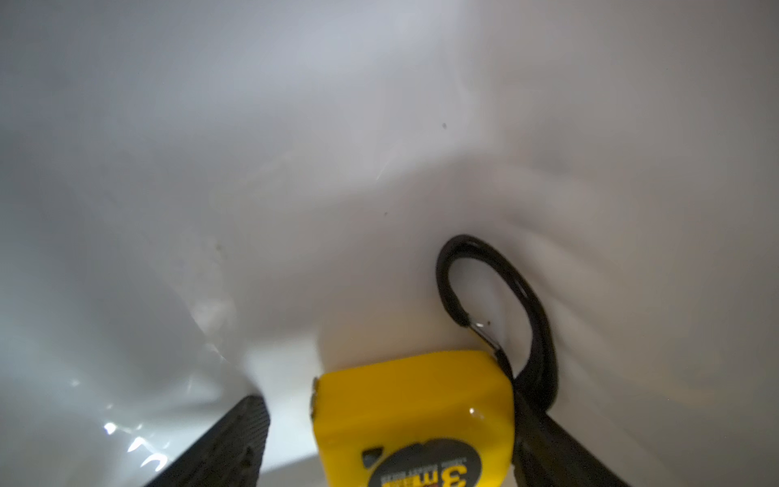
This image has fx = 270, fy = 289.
Fingertips to the yellow tape measure at (415,413), what's the distance? Round it.
2 centimetres

